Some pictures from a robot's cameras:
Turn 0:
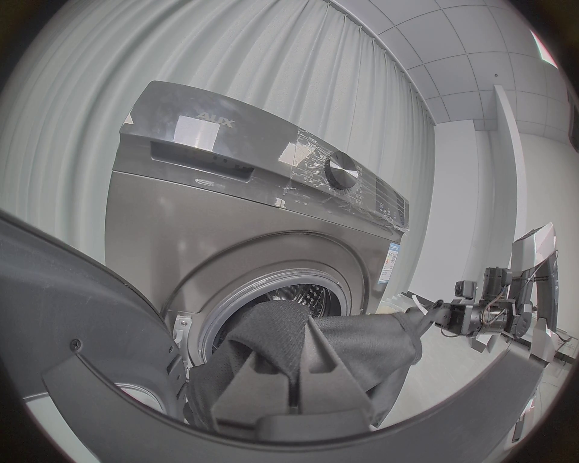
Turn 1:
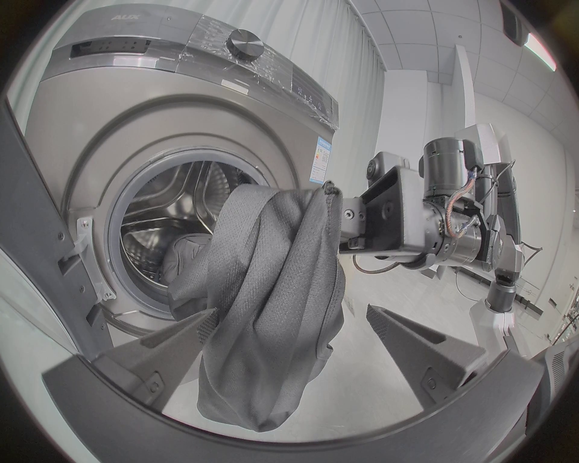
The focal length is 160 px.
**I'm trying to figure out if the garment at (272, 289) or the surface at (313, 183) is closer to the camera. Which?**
The garment at (272, 289)

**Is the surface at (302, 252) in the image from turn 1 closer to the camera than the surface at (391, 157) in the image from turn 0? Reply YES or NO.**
YES

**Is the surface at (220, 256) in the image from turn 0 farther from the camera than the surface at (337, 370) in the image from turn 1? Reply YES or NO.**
NO

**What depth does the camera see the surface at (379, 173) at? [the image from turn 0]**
108.8 cm

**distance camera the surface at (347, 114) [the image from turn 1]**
126.2 cm

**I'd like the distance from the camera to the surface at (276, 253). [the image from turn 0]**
22.7 cm

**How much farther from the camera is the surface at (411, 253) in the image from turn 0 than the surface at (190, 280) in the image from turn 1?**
161.6 cm

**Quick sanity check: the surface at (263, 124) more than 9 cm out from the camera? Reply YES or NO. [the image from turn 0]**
YES

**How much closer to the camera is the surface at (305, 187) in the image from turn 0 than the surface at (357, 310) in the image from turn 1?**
57.7 cm

